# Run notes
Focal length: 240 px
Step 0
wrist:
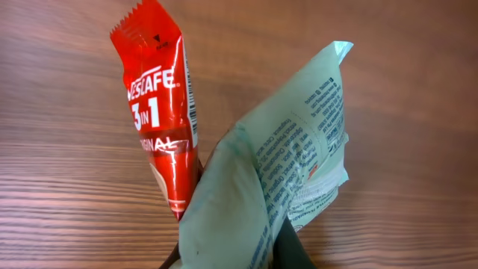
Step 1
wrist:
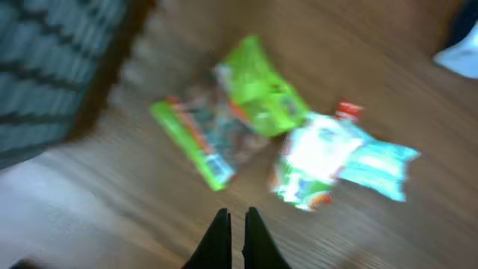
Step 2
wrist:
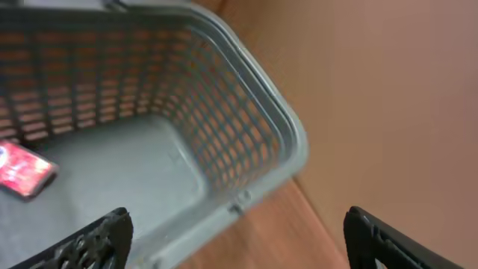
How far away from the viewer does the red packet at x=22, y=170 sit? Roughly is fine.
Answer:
Approximately 352 mm
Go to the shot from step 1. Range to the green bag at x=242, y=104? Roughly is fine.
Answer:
Approximately 320 mm
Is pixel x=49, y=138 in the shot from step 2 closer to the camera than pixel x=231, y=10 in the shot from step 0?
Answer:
No
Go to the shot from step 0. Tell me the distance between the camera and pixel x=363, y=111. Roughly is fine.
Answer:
Approximately 322 mm
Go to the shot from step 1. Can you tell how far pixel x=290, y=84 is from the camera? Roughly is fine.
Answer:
Approximately 352 mm
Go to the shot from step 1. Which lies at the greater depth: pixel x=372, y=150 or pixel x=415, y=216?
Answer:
Pixel x=415, y=216
